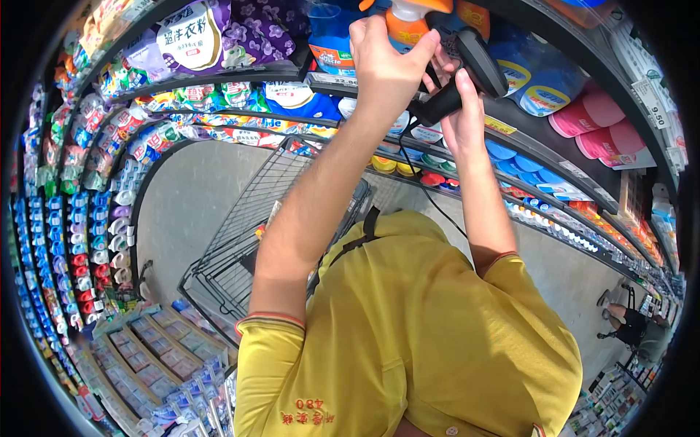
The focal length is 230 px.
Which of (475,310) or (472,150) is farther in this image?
(472,150)

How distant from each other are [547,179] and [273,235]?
69.9 cm

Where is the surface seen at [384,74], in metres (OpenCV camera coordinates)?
(0.032, -0.142, 0.183)

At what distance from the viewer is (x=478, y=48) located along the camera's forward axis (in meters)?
0.155

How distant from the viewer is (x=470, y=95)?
0.681 feet

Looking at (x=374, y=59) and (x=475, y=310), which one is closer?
(x=374, y=59)

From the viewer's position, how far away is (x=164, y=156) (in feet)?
5.325

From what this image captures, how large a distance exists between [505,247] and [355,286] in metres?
0.261

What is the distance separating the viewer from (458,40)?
0.166 meters

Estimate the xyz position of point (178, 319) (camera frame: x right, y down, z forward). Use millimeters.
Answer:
(-1465, 841, 1338)

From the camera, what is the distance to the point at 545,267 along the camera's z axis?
1.346m

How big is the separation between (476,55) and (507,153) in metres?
0.387

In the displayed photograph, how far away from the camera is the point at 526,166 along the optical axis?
1.512 ft

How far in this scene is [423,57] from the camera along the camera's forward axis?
0.584 feet

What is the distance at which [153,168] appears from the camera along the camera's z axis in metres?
1.657

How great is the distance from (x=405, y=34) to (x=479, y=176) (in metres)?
0.220

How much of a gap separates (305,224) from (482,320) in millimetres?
225

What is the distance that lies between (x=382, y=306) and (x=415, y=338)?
0.065 metres

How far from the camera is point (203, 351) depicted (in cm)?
114.2

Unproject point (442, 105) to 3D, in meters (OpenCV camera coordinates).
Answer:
(0.132, -0.166, 0.275)
